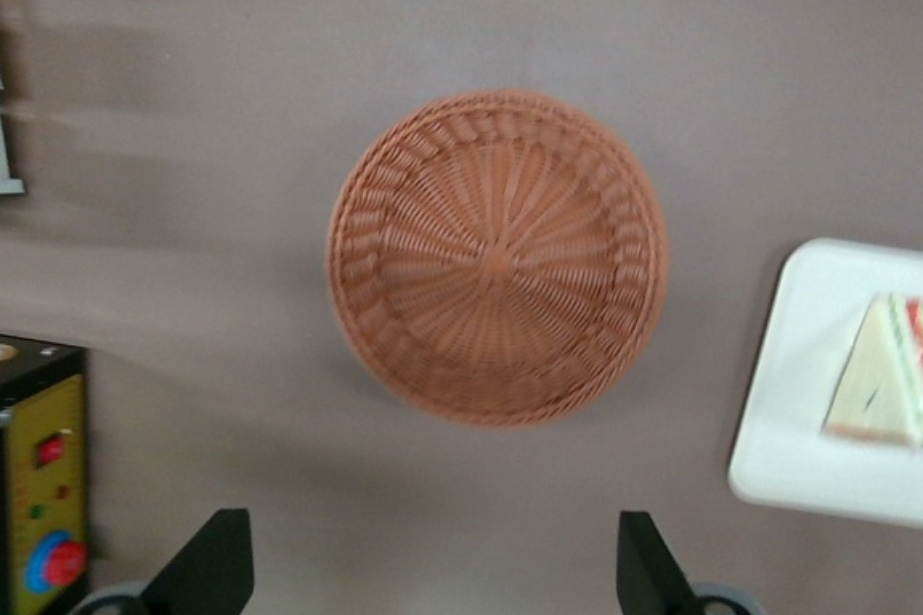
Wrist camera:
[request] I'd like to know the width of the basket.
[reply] 11.4 in.
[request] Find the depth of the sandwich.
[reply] 22.7 in.
